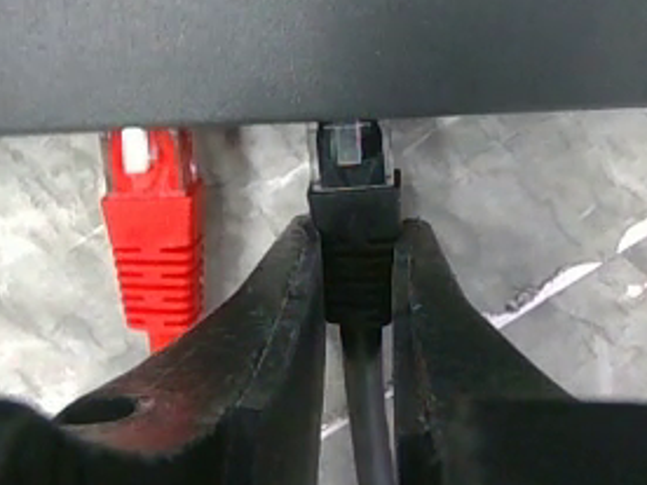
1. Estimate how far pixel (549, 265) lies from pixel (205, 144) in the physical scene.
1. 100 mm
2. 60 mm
2
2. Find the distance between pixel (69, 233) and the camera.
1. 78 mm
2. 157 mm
2
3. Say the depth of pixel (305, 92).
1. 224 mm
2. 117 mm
2
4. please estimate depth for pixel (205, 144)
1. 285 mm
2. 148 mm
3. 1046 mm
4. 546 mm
2
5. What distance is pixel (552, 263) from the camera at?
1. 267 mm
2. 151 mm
2
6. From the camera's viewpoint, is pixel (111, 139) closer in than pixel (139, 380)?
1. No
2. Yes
1
